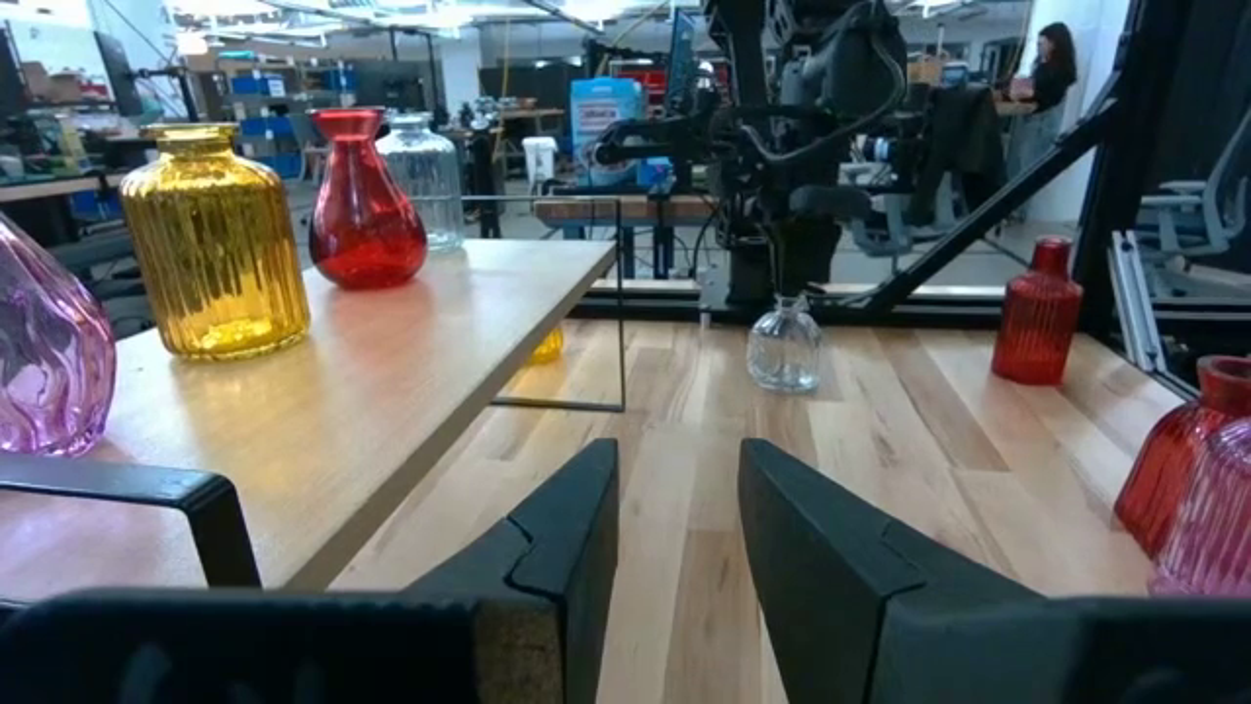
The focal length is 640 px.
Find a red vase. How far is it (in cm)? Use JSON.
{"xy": [366, 233], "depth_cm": 36.4}
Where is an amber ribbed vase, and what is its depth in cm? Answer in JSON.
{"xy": [202, 198], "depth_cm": 24.6}
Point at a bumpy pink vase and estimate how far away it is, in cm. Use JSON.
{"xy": [59, 358], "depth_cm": 18.6}
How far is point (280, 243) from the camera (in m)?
0.28
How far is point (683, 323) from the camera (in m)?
0.76
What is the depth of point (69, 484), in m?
0.12
